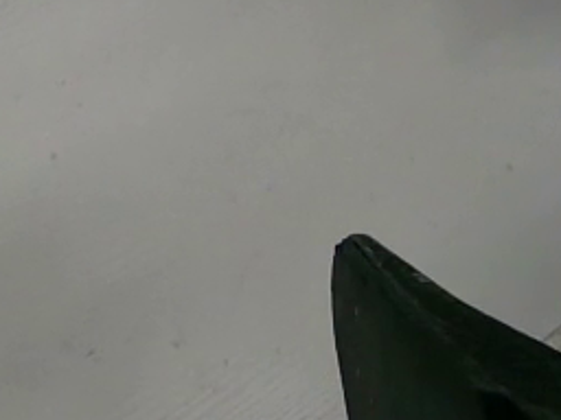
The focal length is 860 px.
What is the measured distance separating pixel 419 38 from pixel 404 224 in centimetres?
8.2

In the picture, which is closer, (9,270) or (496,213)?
(9,270)

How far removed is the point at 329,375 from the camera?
1.231 feet

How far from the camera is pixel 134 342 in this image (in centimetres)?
31.6

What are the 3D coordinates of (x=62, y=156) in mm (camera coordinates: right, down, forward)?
(-75, -18, 290)

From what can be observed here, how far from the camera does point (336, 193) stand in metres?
0.365

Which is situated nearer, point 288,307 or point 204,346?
point 204,346

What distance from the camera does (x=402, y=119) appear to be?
383mm

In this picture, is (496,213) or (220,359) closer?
(220,359)

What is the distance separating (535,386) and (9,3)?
9.15 inches

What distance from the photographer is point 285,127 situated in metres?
0.346

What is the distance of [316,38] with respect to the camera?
1.147 feet

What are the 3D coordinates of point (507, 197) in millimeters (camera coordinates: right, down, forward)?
(107, -6, 430)

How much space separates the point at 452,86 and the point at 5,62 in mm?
210

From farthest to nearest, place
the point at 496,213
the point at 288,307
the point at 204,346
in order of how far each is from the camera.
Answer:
the point at 496,213 > the point at 288,307 > the point at 204,346

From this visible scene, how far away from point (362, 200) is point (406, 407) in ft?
0.884

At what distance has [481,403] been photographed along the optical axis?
84mm

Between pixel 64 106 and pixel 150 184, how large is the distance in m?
0.045

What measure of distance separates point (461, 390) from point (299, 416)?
0.287 meters

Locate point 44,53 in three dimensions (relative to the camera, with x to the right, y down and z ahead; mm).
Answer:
(-80, -53, 281)

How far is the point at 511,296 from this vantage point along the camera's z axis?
440 mm

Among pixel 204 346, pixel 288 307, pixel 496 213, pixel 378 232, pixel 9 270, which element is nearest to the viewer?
pixel 9 270

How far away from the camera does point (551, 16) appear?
43.5 centimetres
